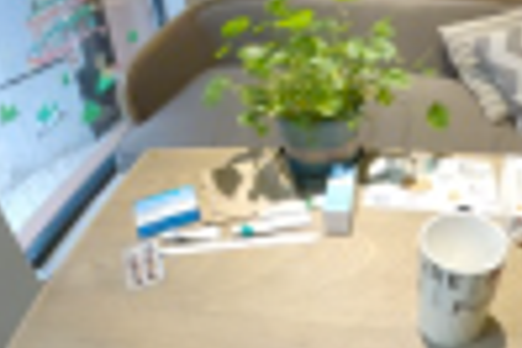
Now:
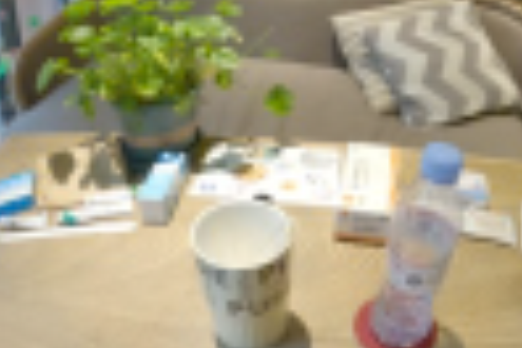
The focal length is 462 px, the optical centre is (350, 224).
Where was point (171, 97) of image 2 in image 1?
[344, 114]
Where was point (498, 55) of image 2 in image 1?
out of view
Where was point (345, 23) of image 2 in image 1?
[453, 34]
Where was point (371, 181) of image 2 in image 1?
out of view
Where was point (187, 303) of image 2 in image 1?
[387, 306]
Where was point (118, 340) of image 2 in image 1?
[327, 344]
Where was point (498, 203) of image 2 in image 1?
out of view
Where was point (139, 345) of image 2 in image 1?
[349, 347]
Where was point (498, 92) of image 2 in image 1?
out of view
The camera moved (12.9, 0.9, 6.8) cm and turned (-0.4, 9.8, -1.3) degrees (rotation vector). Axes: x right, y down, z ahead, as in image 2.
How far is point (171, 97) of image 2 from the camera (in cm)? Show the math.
Match in image 1: (344, 114)
Lens distortion: too large to triangulate
Depth ≈ 59.9 cm
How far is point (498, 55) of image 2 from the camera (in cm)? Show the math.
Match in image 1: out of view, so can't triangulate
Depth ≈ 137.9 cm
